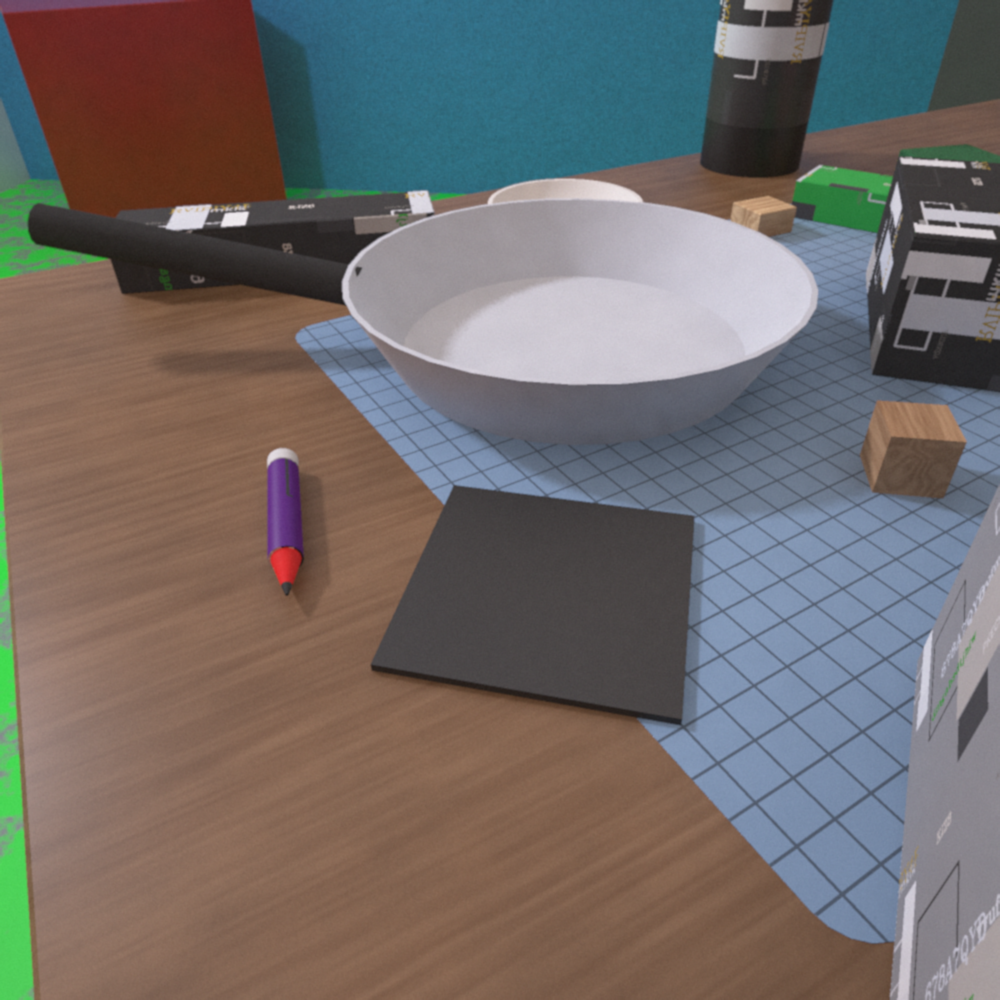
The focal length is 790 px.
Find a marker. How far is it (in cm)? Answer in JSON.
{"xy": [284, 516], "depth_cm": 30.3}
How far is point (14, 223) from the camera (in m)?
3.251
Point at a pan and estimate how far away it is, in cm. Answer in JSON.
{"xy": [528, 307], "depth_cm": 47.1}
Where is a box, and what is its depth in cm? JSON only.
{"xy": [842, 197], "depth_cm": 57.2}
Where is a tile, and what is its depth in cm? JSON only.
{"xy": [550, 603], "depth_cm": 27.7}
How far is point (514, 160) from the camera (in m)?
3.343
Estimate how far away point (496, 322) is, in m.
0.455
